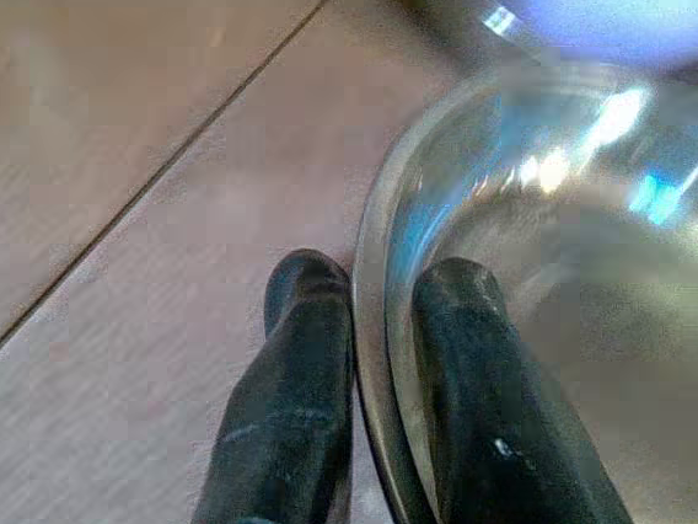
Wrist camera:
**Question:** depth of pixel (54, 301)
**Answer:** 0.105 metres

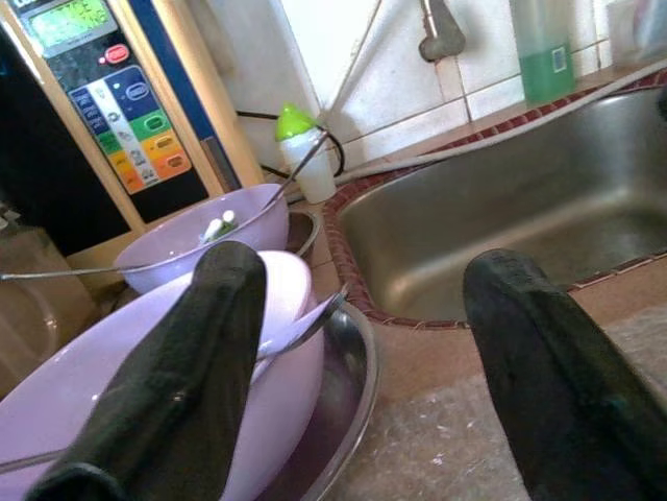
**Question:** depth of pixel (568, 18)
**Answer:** 0.558 metres

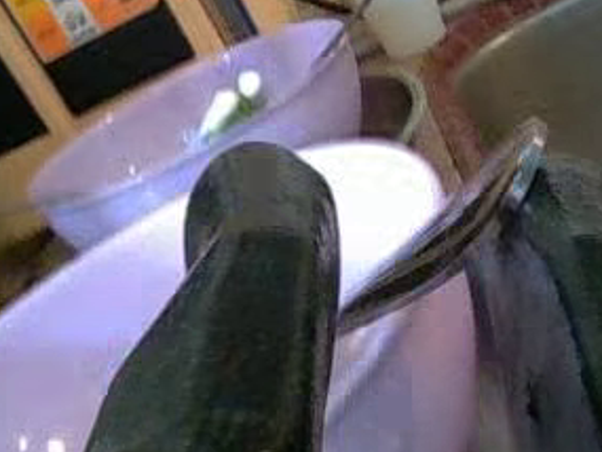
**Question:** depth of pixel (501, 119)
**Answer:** 0.467 metres

